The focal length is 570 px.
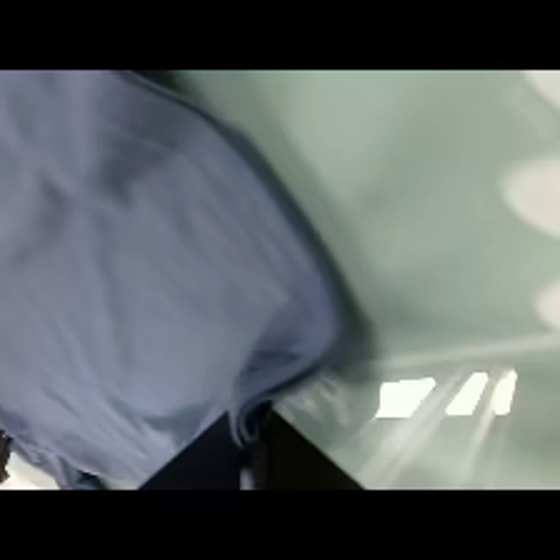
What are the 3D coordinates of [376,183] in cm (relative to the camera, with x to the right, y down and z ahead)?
(3.0, -2.9, 13.0)

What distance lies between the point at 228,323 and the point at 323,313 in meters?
0.037

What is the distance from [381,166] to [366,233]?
1.9 centimetres

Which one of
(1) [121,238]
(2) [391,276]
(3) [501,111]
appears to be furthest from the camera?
(1) [121,238]

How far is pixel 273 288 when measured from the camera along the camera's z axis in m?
0.172

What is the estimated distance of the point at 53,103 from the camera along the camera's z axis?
181mm

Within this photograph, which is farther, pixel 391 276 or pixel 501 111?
pixel 391 276

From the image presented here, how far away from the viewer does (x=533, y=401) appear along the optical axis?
0.452 feet

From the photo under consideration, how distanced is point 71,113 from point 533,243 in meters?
0.137

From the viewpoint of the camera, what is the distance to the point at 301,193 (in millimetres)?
148

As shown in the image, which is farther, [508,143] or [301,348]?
[301,348]

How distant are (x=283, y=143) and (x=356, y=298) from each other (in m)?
0.046

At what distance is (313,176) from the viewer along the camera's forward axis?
14.1cm

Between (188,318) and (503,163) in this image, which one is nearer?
(503,163)

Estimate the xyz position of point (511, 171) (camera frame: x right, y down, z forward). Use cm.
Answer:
(5.1, -2.7, 10.9)

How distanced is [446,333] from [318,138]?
5.7 cm

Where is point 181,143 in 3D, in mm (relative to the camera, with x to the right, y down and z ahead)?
(-17, -47, 162)

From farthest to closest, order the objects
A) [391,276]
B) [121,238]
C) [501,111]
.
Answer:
1. [121,238]
2. [391,276]
3. [501,111]

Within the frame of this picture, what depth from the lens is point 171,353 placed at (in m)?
0.218

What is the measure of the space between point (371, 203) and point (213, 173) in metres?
0.049

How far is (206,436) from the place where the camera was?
164 mm

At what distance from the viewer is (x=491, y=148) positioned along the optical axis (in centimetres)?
10.8

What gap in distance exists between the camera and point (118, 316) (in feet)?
0.736
